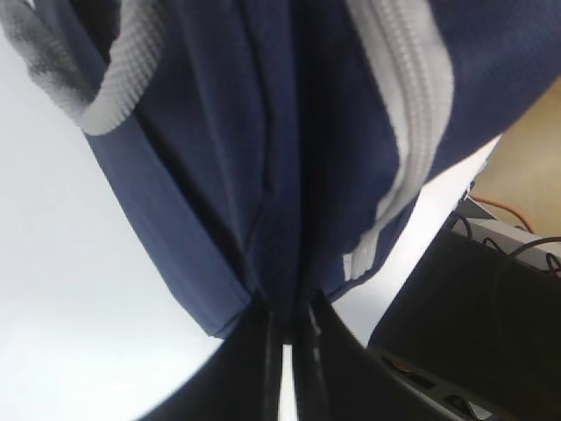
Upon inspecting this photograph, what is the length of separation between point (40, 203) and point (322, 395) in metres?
0.287

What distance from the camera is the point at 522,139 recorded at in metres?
1.203

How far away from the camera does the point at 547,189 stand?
3.933ft

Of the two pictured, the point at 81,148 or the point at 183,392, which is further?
the point at 81,148

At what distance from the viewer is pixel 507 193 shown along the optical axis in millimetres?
1182

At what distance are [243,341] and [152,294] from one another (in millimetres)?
237

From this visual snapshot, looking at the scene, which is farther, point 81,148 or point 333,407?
point 81,148

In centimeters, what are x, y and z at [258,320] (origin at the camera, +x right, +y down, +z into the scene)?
(-0.5, 2.6, 9.2)

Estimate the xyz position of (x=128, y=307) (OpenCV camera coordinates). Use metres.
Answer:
(-0.105, 0.077, 0.301)

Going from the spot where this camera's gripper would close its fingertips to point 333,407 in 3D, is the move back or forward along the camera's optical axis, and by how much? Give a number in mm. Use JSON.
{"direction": "back", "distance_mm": 57}

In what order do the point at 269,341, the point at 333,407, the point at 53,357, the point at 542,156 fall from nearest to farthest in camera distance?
the point at 333,407 < the point at 269,341 < the point at 53,357 < the point at 542,156

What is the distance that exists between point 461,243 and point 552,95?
29.27 inches

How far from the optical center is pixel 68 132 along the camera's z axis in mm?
302

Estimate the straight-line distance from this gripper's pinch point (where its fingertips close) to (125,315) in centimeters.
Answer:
21.6

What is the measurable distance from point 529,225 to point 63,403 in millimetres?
1214

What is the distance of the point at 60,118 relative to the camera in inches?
11.87

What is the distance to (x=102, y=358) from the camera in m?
0.297

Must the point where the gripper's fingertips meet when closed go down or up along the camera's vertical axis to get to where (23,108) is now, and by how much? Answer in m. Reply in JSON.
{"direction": "up", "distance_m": 0.092}

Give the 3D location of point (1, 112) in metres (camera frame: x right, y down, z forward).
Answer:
(-0.191, -0.057, 0.297)

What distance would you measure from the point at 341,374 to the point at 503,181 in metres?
1.264

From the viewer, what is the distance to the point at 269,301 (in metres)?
0.101

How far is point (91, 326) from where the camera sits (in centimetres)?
29.7

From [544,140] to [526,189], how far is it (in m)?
0.152

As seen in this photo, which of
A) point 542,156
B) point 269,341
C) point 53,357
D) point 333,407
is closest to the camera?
point 333,407

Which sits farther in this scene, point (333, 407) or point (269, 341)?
point (269, 341)

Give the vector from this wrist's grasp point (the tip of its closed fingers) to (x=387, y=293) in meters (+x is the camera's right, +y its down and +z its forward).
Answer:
(0.079, 0.042, 0.207)

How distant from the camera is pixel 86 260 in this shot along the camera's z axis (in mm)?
299
